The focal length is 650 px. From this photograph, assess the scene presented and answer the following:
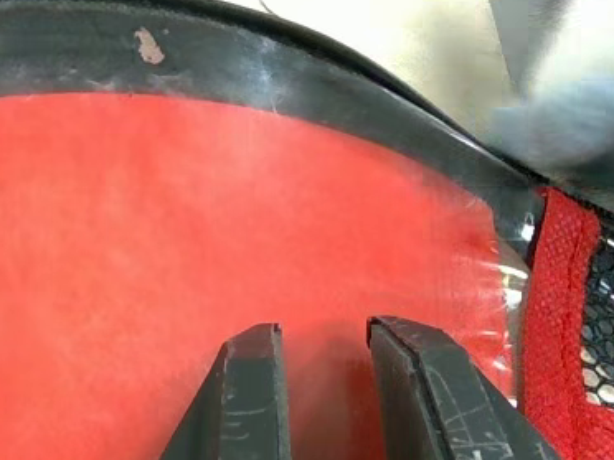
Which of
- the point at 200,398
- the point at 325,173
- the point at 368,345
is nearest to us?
the point at 200,398

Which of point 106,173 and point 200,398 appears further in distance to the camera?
point 106,173

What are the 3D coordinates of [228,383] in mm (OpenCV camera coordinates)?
(-9, 18, 75)

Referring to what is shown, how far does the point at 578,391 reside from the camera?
0.114 metres

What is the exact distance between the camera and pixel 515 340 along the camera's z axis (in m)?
0.121

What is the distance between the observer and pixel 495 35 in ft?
0.686

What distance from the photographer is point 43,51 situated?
13.2 cm

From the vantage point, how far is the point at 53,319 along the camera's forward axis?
0.337ft

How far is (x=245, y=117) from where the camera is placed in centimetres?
13.6

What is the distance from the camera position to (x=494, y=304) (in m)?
0.124

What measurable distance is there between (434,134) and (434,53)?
0.068m

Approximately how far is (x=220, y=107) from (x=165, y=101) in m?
0.011

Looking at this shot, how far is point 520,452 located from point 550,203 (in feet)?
0.272

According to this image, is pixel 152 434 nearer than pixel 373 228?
Yes

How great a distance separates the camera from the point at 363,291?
120mm

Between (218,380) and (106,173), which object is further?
(106,173)

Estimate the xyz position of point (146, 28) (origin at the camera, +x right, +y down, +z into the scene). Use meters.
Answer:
(-0.034, -0.042, 0.136)

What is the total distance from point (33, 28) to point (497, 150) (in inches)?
3.97

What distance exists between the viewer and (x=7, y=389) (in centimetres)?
9.5

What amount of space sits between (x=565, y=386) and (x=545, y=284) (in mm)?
22

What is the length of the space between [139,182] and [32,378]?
42 mm

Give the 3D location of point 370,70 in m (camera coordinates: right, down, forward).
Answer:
(0.014, -0.035, 0.144)

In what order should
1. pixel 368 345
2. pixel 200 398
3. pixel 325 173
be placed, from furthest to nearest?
pixel 325 173 > pixel 368 345 > pixel 200 398
